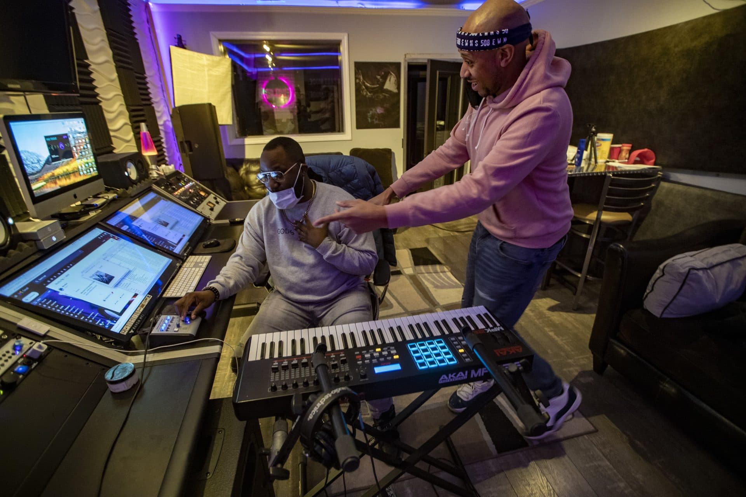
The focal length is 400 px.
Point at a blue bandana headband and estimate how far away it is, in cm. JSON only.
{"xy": [492, 38], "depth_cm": 106.4}
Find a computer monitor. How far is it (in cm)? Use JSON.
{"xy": [159, 223], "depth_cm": 181.6}
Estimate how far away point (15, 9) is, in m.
1.554
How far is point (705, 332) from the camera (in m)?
1.595
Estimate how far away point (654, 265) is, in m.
1.779
